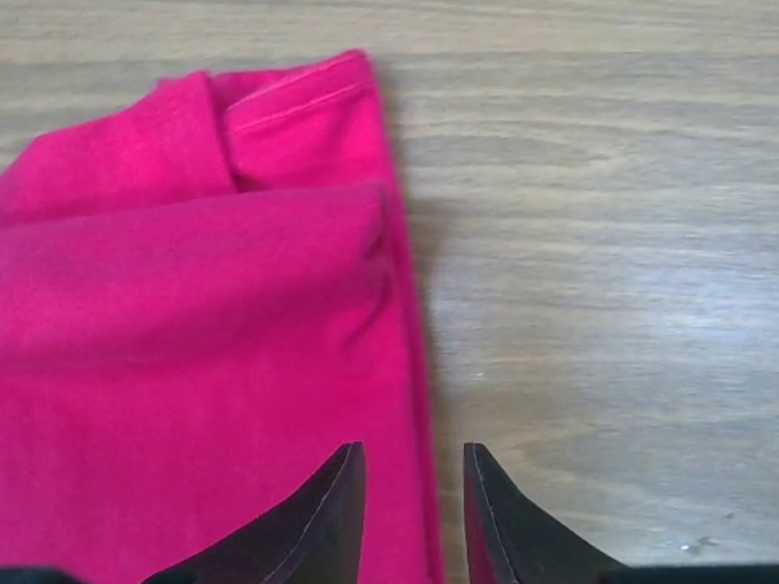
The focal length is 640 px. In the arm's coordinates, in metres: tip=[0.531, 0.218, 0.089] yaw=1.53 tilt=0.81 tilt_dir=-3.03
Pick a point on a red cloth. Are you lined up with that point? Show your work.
Red cloth: at (165, 313)
Spot straight below the gripper: (451, 417)
Offset right in the picture ~ -0.068 m
Offset up in the picture ~ 0.035 m
Picture right, in the arm's axes = (cos(yaw), sin(yaw)) = (cos(1.53), sin(1.53)) = (0.041, 0.999)
Picture up, in the arm's axes = (-sin(yaw), cos(yaw)) = (-0.999, 0.041)
Move = offset right * picture right + offset up * picture up = -0.068 * (0.041, 0.999) + 0.035 * (-0.999, 0.041) = (-0.038, -0.066) m
Target = tip + move = (0.531, 0.218) + (-0.038, -0.066) = (0.493, 0.152) m
Distance to move = sqrt((-0.038)**2 + (-0.066)**2) = 0.076 m
Lined up (within 0.02 m)? 0.076 >= 0.02, so no
